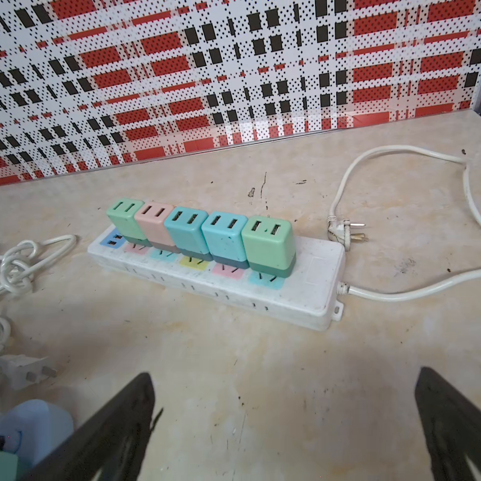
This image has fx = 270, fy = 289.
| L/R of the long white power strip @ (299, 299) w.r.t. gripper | right |
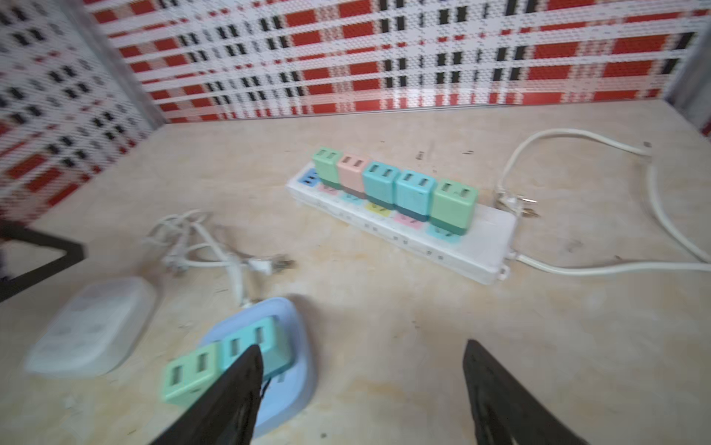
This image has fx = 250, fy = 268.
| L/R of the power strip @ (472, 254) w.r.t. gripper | right |
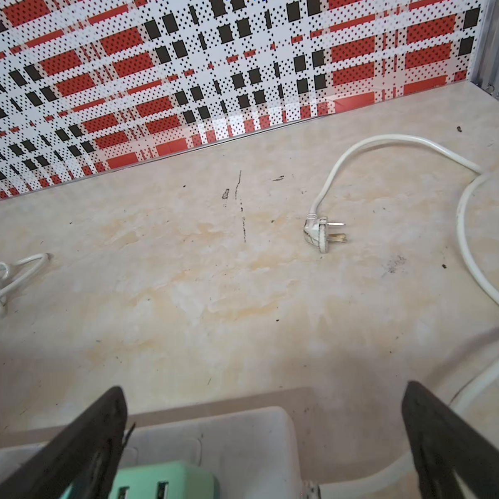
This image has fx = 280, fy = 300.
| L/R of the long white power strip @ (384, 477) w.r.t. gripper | right |
